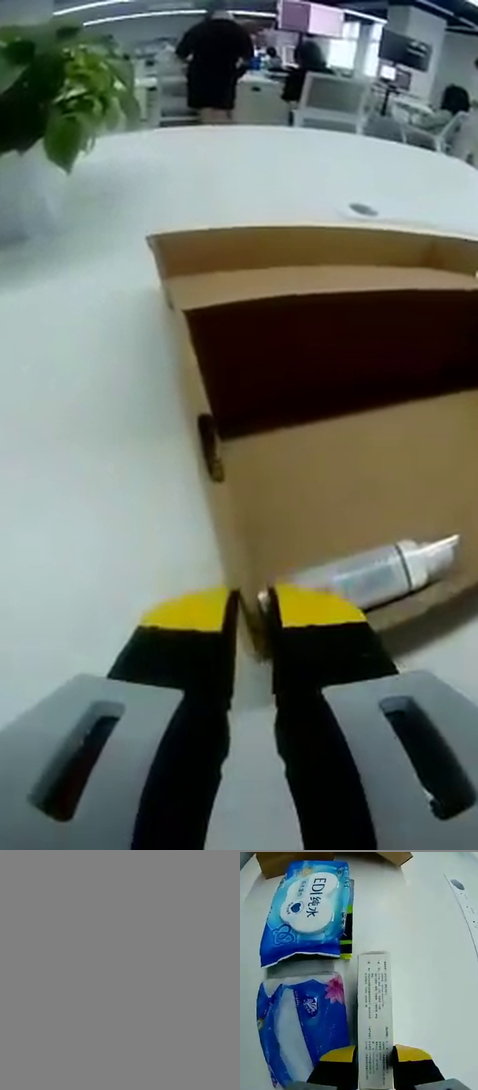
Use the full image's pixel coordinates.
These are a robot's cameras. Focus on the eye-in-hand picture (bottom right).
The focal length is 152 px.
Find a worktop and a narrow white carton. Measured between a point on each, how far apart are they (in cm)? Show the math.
Worktop: at (433, 990), depth ≈ 19.7 cm
Narrow white carton: at (375, 1019), depth ≈ 11.7 cm
Difference in the image plane ≈ 8.1 cm
Depth difference = 19.7 - 11.7 = 8.0 cm
Total distance = sqrt(difference in the image plane^2 + depth difference^2) = sqrt(8.1^2 + 8.0^2) = 11.4 cm
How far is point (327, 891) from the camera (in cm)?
16.9
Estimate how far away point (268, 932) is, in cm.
14.5
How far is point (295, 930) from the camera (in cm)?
15.0
